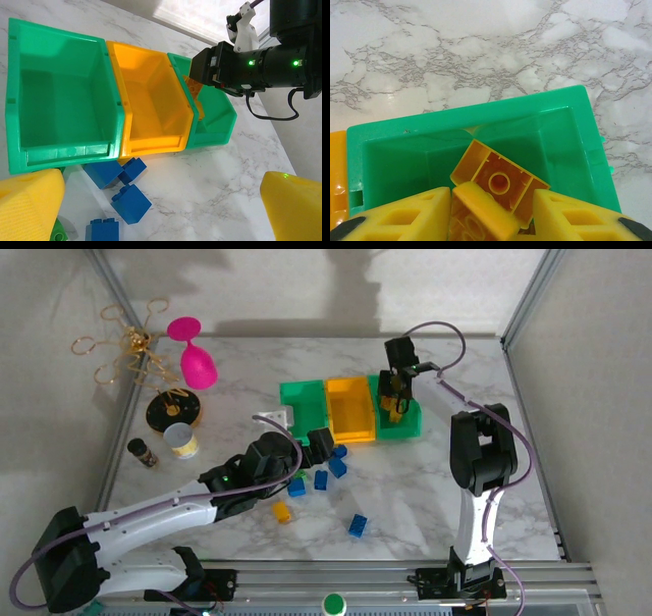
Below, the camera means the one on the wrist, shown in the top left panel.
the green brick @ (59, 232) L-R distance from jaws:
Left: 11 cm
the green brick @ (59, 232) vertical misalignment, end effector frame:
Down: 13 cm
